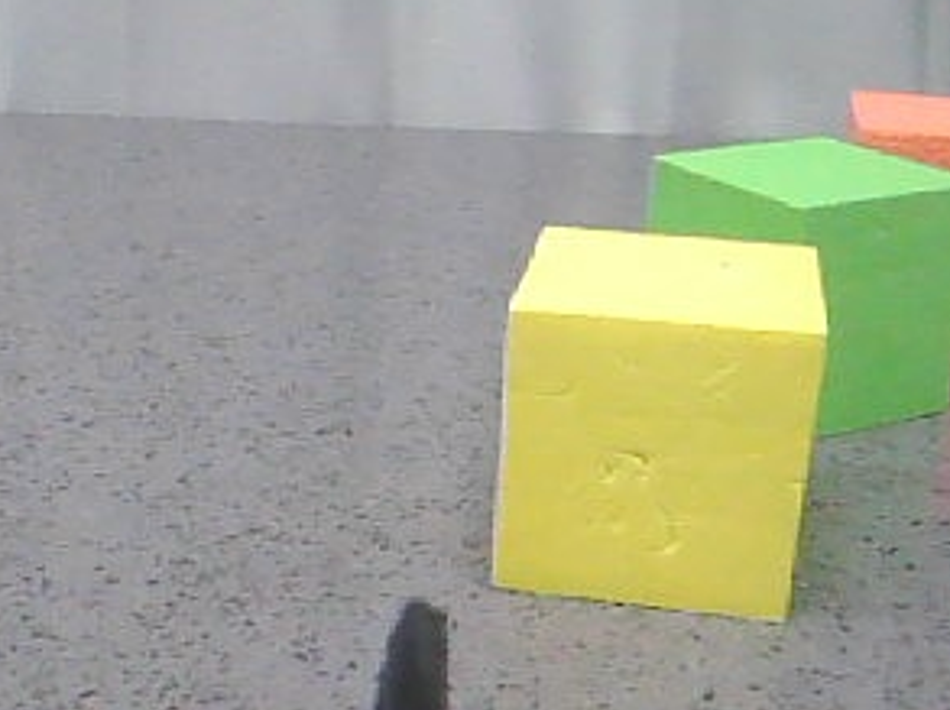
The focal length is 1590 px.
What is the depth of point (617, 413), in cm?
30.9
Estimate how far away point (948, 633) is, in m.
0.32
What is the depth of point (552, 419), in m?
0.31
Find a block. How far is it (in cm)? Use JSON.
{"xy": [663, 364], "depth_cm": 30.3}
